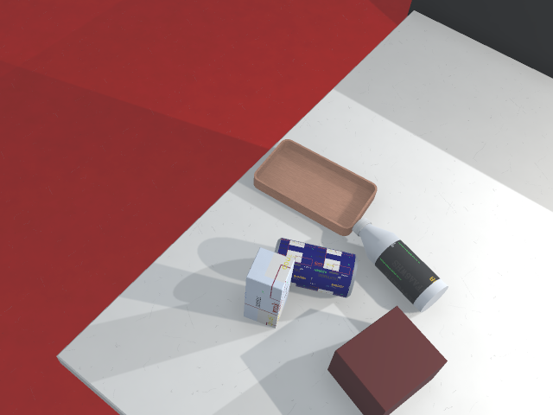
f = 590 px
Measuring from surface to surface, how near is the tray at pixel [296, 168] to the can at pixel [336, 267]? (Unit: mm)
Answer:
56
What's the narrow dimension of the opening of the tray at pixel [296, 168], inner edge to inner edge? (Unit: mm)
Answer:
103
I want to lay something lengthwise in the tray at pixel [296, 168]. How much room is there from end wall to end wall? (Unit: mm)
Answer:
181
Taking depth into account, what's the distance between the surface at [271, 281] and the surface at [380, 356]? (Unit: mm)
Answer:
173
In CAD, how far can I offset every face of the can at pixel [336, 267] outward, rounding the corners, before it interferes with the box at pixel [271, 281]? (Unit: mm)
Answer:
9
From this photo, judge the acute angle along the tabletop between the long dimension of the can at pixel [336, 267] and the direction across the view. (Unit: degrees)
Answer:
12
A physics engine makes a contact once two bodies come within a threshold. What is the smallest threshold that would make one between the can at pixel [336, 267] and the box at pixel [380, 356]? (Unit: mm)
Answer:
61
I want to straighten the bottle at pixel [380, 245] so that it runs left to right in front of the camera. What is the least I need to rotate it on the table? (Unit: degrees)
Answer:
52
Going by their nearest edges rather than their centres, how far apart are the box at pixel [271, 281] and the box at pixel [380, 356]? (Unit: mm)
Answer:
94
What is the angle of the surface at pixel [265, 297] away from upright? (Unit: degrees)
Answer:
0
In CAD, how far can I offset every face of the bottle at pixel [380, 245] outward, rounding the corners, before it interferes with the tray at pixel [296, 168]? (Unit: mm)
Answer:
5
